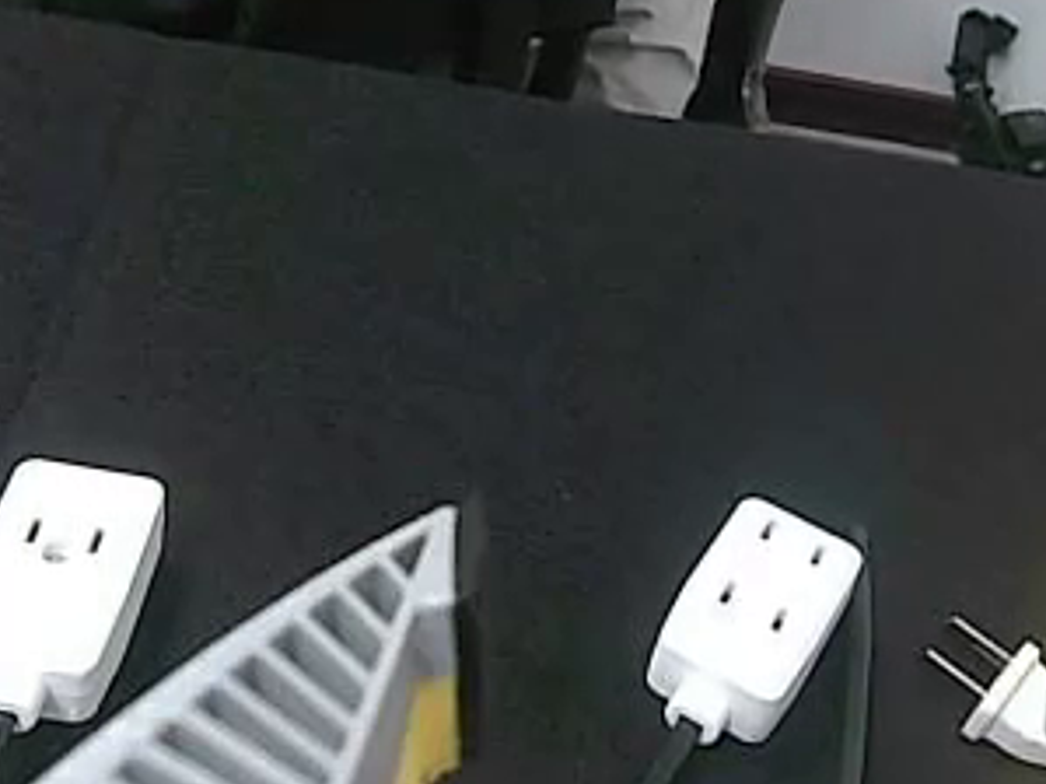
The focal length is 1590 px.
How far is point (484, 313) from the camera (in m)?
0.406
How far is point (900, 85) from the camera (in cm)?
159.7
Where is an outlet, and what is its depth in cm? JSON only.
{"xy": [753, 617], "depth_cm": 32.1}
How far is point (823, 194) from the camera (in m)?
0.482
